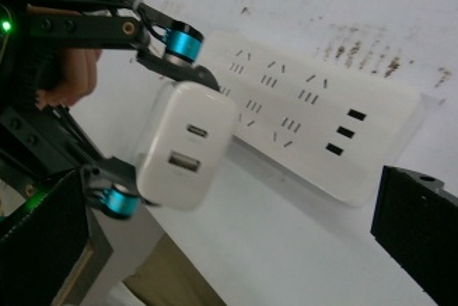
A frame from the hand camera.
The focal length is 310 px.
Spin the picture a full turn in its own plane. Which side of the white charger is the white power strip on then, left or right? -> right
With the camera looking straight north, which compass direction, west or east, leads from the white power strip toward the white charger? -> west
